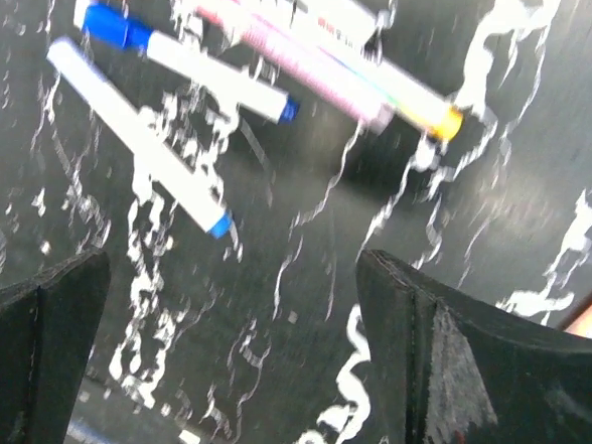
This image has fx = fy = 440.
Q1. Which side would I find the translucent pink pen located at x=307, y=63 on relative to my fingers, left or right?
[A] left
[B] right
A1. [B] right

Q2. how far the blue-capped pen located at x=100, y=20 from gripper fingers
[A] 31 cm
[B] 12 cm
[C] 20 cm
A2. [B] 12 cm

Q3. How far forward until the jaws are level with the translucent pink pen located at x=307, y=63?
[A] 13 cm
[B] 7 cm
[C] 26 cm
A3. [B] 7 cm

